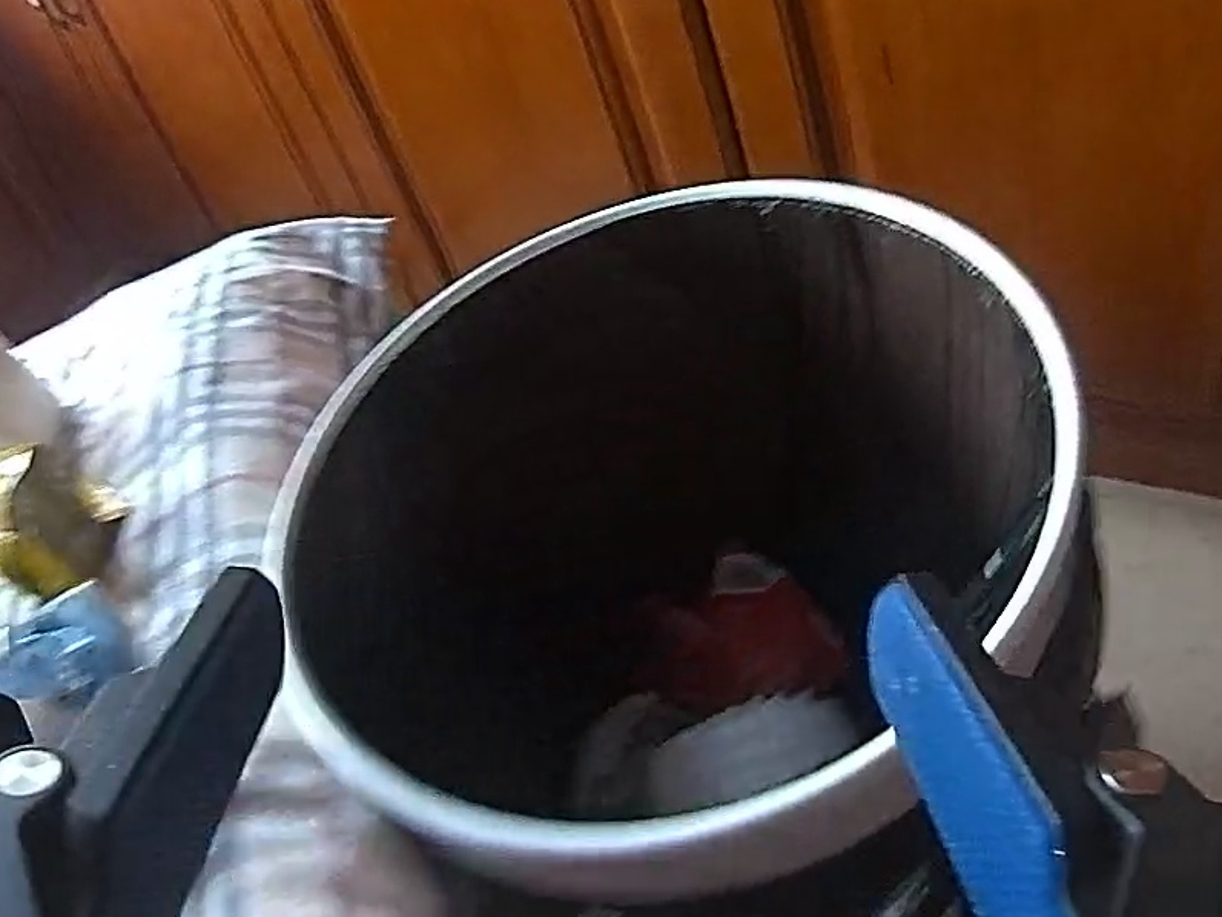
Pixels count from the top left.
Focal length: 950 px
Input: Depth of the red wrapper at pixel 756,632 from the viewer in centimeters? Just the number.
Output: 32.7
